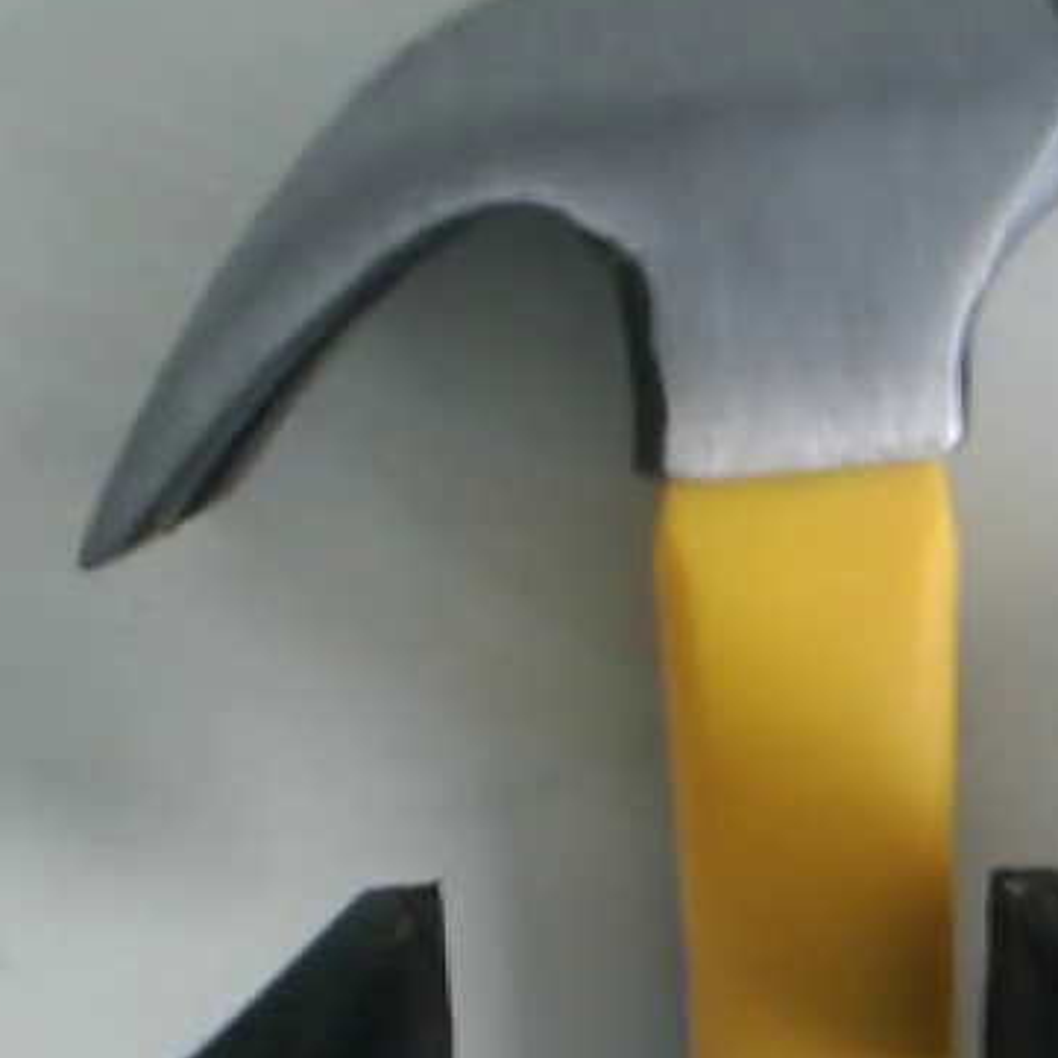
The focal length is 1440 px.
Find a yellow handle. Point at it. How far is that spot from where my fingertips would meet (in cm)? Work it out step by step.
Where the fingertips would meet: at (715, 985), depth ≈ 12.0 cm
Yellow handle: at (807, 590), depth ≈ 11.0 cm
Ahead = object depth - fingertip depth = 11.0 - 12.0 = -1.0 cm
Right of the fingertips ≈ 0.7 cm
Down from the fingertips ≈ -3.3 cm
Distance = sqrt(ahead^2 + right^2 + down^2) = sqrt((-1.0)^2 + 0.7^2 + (-3.3)^2) = 3.5 cm
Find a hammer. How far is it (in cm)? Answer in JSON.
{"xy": [807, 153], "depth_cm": 9.9}
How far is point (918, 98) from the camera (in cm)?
9.9
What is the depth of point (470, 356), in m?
0.131
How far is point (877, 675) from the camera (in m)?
0.112
